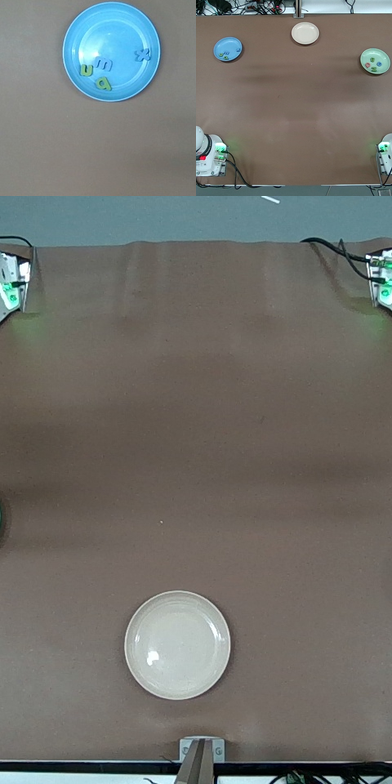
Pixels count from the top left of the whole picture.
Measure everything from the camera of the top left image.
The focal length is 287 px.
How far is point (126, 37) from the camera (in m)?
0.593
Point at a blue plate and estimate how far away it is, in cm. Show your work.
Position in the image: (111, 28)
Opposite edges: (76, 86), (147, 16)
Span in pixels = √((147 - 76)² + (86 - 16)²) = 100 px
Actual span ≈ 20.0 cm
Distance = focal length · actual span / span in pixels = 287 · 20.0 / 100 = 57.4 cm
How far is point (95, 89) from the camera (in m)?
0.608
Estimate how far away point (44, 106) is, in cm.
63.5
